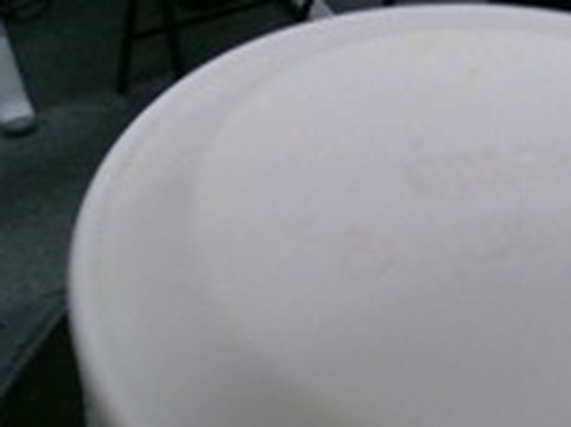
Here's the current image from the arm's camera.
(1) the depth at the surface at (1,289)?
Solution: 1.67 m.
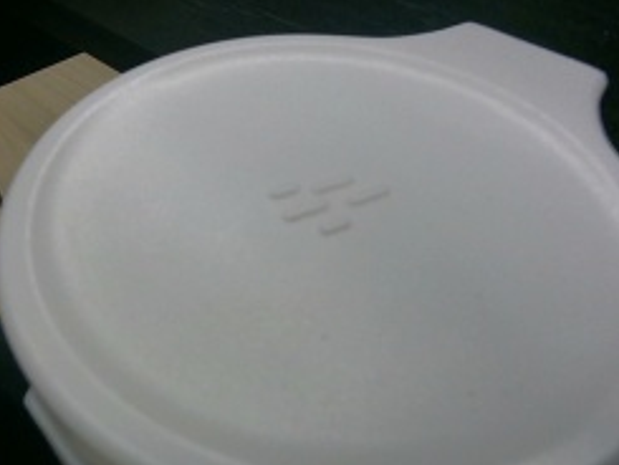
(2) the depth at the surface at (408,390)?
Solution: 0.06 m.
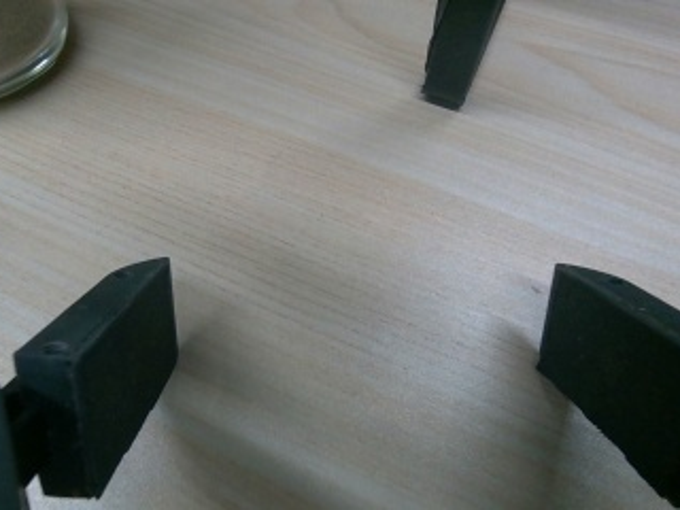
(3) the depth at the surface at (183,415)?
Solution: 0.12 m.
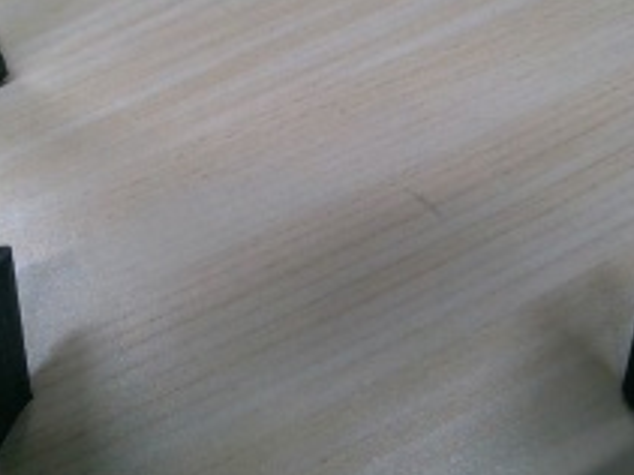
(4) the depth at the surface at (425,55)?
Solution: 0.16 m.
